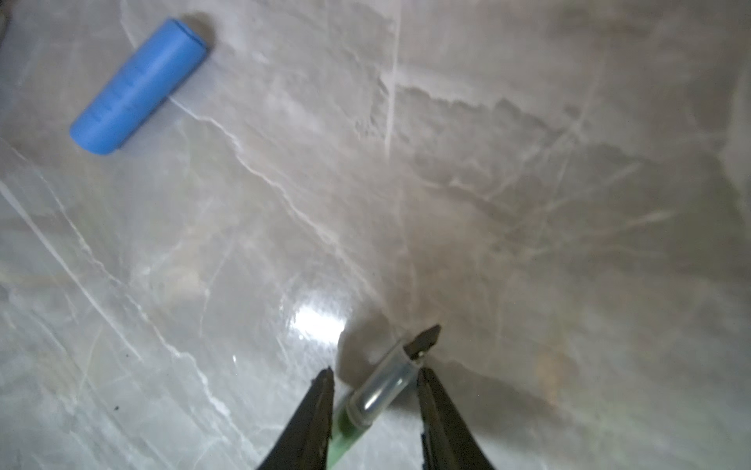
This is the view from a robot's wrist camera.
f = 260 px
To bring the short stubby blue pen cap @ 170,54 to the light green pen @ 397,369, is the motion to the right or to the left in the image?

right

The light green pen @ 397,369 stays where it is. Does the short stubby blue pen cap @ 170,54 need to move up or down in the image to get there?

down

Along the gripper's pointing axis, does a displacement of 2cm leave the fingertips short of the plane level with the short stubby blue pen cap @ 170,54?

yes

